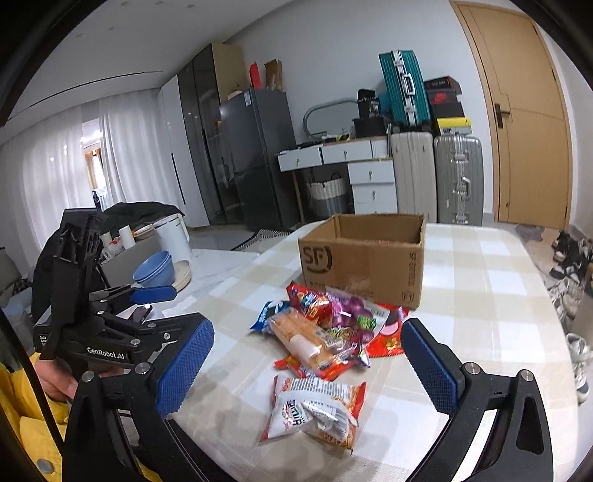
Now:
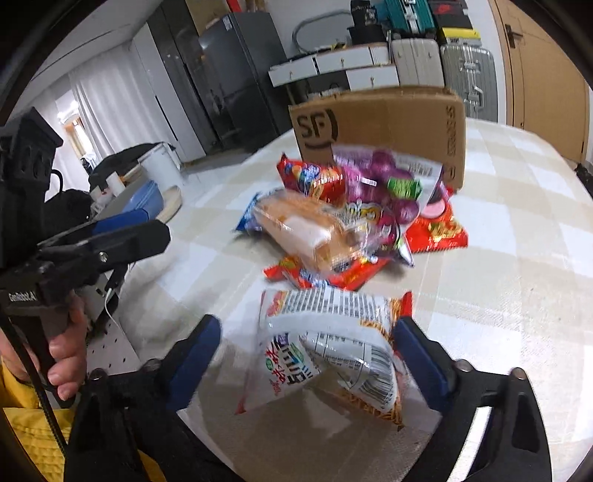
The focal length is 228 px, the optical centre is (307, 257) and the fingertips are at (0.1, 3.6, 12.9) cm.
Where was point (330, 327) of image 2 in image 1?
[316, 398]
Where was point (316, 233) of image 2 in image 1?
[311, 349]
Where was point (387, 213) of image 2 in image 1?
[356, 334]
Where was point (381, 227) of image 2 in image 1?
[351, 344]
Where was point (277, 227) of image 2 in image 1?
[286, 338]
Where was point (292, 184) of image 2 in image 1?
[297, 304]
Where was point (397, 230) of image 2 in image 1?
[360, 346]
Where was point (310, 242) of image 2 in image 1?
[307, 354]
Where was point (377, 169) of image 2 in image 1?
[352, 308]
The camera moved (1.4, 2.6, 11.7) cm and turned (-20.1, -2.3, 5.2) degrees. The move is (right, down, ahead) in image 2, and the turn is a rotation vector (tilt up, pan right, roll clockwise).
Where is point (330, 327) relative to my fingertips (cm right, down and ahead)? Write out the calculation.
In image 1: (316, 398)
Lens distortion: too large to triangulate
Depth ~ 10.6 cm
Right of the camera = (x - centre x) * depth / focal length = (330 - 307) * 10.6 / 228 = 1.1 cm
Down from the camera = (y - centre y) * depth / focal length = (327 - 257) * 10.6 / 228 = 3.3 cm
From the fingertips = (right, down, depth) - fingertips = (1.1, 3.3, 10.6) - (0.1, 3.6, 12.9) = (1.0, -0.3, -2.3) cm
Between the fingers? yes
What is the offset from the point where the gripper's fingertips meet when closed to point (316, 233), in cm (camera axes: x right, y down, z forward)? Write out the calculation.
In image 1: (311, 349)
Lens distortion: too large to triangulate
Depth ~ 15.3 cm
Right of the camera = (x - centre x) * depth / focal length = (316 - 307) * 15.3 / 228 = 0.6 cm
Down from the camera = (y - centre y) * depth / focal length = (233 - 257) * 15.3 / 228 = -1.6 cm
From the fingertips = (right, down, depth) - fingertips = (0.6, -1.6, 15.3) - (0.1, 3.6, 12.9) = (0.5, -5.2, 2.4) cm
Between the fingers? no
